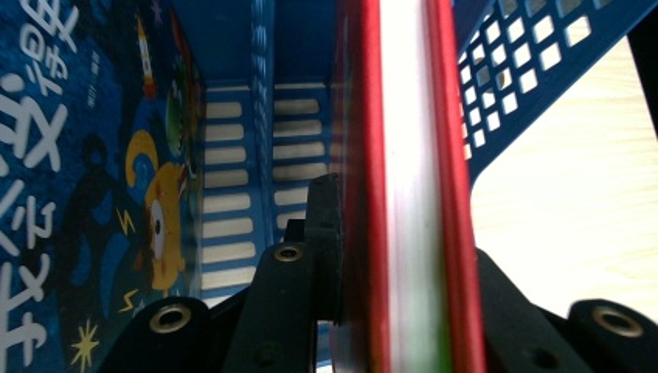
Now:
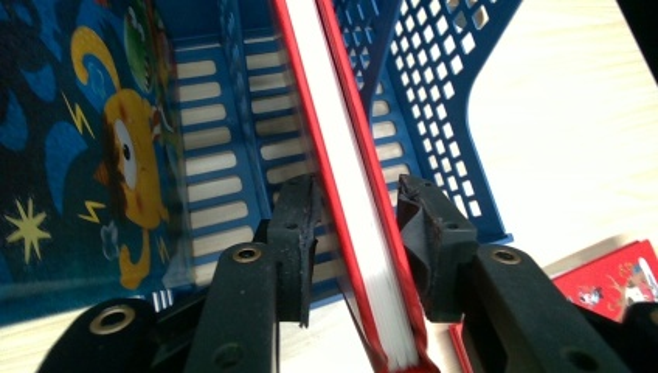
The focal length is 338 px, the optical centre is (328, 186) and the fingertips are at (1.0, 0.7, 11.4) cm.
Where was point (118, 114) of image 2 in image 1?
[155, 194]
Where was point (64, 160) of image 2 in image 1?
[112, 269]
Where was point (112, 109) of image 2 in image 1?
[150, 194]
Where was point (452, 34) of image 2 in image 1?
[479, 108]
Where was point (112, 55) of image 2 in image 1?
[155, 141]
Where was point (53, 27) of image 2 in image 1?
[115, 151]
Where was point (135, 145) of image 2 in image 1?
[165, 214]
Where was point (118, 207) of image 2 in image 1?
[147, 283]
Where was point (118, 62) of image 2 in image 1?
[159, 144]
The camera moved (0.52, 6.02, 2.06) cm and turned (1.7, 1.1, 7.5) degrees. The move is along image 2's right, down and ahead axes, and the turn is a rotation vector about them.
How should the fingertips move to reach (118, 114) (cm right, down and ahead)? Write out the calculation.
In image 1: (155, 194)
Lens distortion: small
With the camera's turn undone = (155, 194) rotated by (-1.7, -1.1, -7.5) degrees = (150, 227)
Disparity in y = 227 - 114 = 113 px
Pixels from centre = 227 - 186 = 41 px
Depth = (focal length * move down - pixels from centre * move ahead) / disparity = (338 * 6.02 - 41 * 2.06) / 113 = (2034.76 - 84.46) / 113 = 1950.3 / 113 = 17.3 cm
Right of the camera = (x - centre x) * depth / focal length = (118 - 328) * 17.3 / 338 = -10.7 cm
Down from the camera = (y - centre y) * depth / focal length = (114 - 186) * 17.3 / 338 = -3.7 cm
Offset = (right, down, depth) - fingertips = (-10.7, -3.7, 17.3) - (1.0, 0.7, 11.4) = (-11.7, -4.4, 5.9) cm
Between the fingers? no
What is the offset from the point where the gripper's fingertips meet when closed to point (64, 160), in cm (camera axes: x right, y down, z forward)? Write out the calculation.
In image 1: (112, 269)
Lens distortion: small
With the camera's turn undone = (112, 269) rotated by (-1.7, -1.1, -7.5) degrees = (114, 309)
Disparity in y = 309 - 160 = 149 px
Pixels from centre = 309 - 186 = 123 px
Depth = (focal length * move down - pixels from centre * move ahead) / disparity = (338 * 6.02 - 123 * 2.06) / 149 = (2034.76 - 253.38) / 149 = 1781.38 / 149 = 12.0 cm
Right of the camera = (x - centre x) * depth / focal length = (64 - 328) * 12.0 / 338 = -9.4 cm
Down from the camera = (y - centre y) * depth / focal length = (160 - 186) * 12.0 / 338 = -0.9 cm
Offset = (right, down, depth) - fingertips = (-9.4, -0.9, 12.0) - (1.0, 0.7, 11.4) = (-10.4, -1.6, 0.6) cm
Between the fingers? no
